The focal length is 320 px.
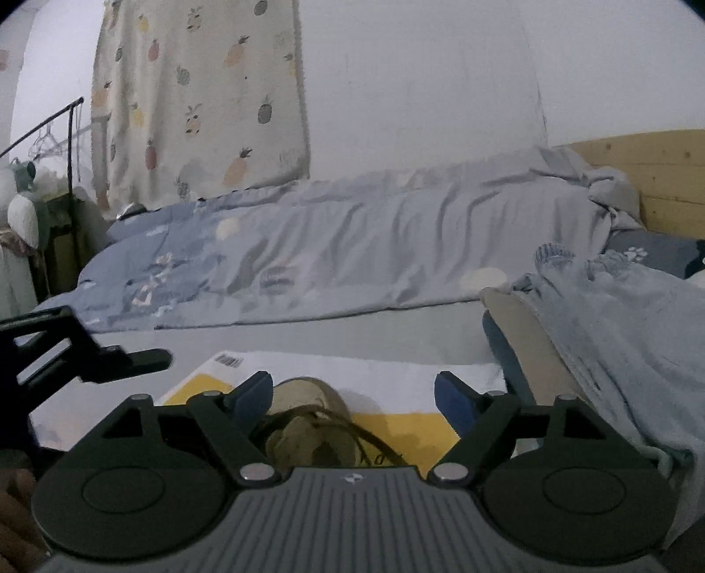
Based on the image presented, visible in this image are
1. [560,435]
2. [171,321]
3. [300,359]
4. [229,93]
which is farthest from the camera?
[229,93]

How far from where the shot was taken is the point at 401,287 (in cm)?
66.4

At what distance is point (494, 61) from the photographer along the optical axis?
1.099 metres

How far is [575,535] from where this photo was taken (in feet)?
0.107

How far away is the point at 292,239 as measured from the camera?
2.770 feet

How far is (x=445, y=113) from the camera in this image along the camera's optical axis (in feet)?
3.897

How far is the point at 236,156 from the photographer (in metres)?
1.249

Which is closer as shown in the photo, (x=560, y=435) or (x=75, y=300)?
(x=560, y=435)

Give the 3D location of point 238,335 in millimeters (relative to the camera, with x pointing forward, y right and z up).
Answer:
(537, -195, -62)

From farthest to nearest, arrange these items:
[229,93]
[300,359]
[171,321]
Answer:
[229,93], [171,321], [300,359]

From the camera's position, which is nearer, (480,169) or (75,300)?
(75,300)

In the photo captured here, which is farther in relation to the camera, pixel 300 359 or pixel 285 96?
pixel 285 96

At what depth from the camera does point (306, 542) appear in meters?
0.039

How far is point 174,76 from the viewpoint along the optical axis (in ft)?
3.687

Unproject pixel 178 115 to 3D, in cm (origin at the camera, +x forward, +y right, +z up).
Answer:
(118.6, -80.0, 84.0)

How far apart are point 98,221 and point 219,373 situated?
1543 millimetres

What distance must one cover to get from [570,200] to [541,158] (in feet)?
1.328

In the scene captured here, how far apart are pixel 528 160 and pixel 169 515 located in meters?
1.259

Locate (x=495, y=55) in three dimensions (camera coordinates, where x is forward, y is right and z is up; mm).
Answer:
(1089, 646, 1101)

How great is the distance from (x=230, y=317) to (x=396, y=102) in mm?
1106

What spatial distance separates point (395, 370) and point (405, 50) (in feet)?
4.558

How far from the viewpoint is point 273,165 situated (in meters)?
1.259

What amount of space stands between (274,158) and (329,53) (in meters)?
0.540
